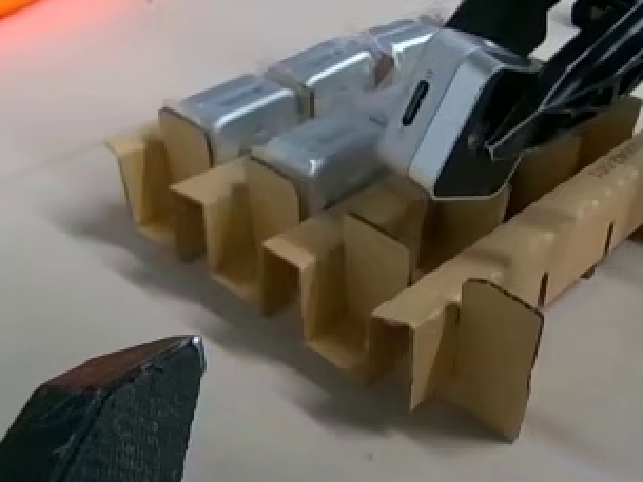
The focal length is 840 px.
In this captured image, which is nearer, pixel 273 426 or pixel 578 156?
pixel 273 426

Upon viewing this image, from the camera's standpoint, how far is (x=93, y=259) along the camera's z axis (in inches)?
11.69

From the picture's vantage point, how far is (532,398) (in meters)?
0.247

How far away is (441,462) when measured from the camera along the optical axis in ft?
0.738

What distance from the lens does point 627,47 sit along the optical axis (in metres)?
0.238

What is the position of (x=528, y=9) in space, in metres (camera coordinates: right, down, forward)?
(0.067, -0.075, 0.271)

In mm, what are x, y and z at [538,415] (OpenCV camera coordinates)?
(64, 52, 241)

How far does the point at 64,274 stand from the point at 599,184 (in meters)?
0.184

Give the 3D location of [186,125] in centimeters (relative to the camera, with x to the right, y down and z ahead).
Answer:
(-4.6, -4.0, 29.9)

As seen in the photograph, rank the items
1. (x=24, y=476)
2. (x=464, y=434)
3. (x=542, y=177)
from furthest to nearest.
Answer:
(x=542, y=177) > (x=464, y=434) > (x=24, y=476)

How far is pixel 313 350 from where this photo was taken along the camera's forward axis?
10.22 inches

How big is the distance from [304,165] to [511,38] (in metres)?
0.078

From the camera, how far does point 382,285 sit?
249 millimetres

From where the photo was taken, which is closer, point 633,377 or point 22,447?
point 22,447

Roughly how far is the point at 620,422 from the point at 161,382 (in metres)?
0.189

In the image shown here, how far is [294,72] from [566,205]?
0.381 ft

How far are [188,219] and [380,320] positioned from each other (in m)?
0.097

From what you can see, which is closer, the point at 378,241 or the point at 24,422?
the point at 24,422

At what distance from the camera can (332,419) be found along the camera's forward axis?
238 millimetres

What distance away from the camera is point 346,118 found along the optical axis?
11.42 inches

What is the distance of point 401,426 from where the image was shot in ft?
0.776

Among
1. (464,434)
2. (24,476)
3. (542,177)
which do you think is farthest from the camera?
(542,177)

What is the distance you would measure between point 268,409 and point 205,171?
0.089m
